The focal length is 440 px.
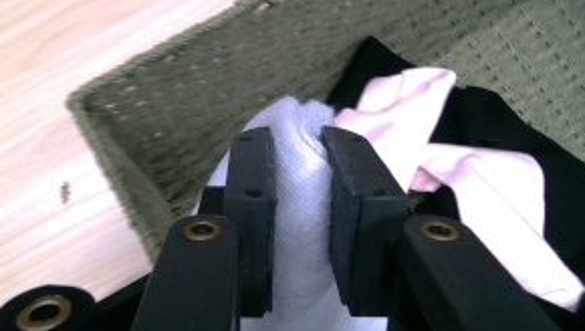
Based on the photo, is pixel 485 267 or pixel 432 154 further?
pixel 432 154

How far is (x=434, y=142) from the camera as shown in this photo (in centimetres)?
30.7

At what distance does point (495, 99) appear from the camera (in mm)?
289

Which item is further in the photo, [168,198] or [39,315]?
[168,198]

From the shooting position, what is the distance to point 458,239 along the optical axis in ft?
0.25

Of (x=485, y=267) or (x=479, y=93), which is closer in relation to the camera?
(x=485, y=267)

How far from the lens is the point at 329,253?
10.1 cm

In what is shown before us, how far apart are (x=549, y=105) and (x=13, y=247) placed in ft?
1.32

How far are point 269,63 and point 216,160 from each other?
78 millimetres

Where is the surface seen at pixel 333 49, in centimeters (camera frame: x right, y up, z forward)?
(2.9, 8.4, 32.0)

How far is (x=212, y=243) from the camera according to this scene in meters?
0.07

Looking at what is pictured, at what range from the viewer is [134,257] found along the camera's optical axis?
0.30m

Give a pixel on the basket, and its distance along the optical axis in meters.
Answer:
(142,130), 0.262 meters

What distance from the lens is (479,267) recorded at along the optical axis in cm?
6.7

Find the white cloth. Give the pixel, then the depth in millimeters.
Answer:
[303,227], 99 millimeters

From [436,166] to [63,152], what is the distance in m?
0.26

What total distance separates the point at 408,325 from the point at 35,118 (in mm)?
328

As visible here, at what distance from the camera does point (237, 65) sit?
0.26 metres

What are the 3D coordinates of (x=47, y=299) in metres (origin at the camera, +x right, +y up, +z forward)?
(-0.035, -0.019, 0.060)
